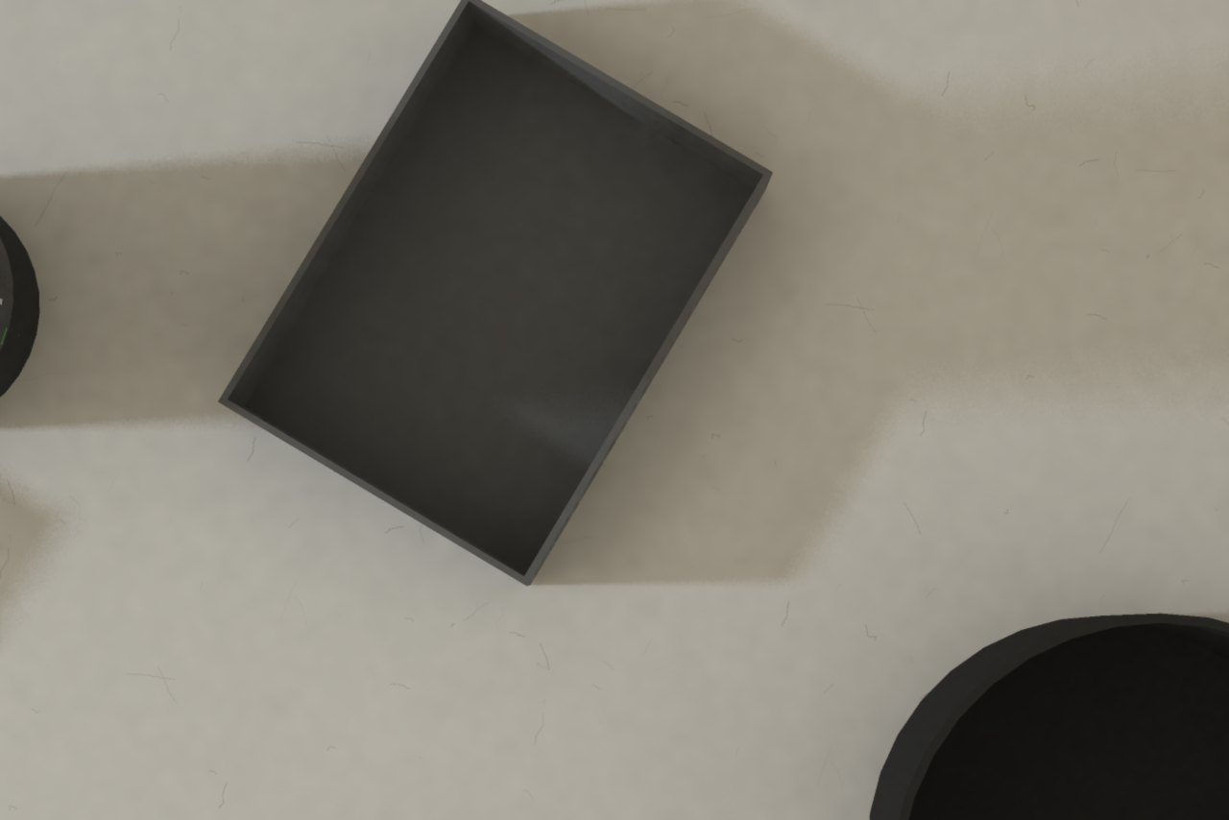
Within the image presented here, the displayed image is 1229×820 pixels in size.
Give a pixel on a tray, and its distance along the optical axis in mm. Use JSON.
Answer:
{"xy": [496, 289], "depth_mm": 887}

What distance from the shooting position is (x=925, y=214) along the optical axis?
89.2 cm

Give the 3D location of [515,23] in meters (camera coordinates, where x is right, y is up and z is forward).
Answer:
(-0.033, 0.130, 0.854)

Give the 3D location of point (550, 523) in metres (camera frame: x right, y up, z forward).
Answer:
(-0.022, -0.040, 0.882)

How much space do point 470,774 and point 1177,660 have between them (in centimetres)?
24.8

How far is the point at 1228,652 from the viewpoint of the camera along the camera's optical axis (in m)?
0.857

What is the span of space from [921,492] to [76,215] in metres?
0.312

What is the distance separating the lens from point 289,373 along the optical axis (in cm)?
88.5

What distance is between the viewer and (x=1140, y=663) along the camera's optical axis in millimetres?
879

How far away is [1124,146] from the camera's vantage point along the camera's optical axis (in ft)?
2.933

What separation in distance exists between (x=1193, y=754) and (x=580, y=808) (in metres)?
0.213

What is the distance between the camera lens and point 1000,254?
0.892 metres

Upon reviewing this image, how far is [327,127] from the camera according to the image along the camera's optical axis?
0.894m

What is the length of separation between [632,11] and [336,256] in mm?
136

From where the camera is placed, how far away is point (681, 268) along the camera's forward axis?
2.913ft
